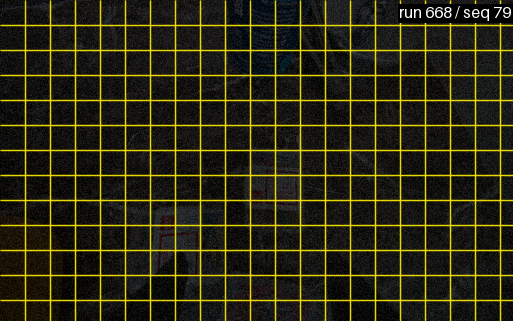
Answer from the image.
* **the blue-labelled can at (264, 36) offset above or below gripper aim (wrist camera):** 4.3 inches up
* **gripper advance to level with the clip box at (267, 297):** 0.6 inches
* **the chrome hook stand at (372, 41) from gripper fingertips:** 11.2 inches
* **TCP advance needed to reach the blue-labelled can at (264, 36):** 5.4 inches
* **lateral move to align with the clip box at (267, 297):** 0.3 inches right
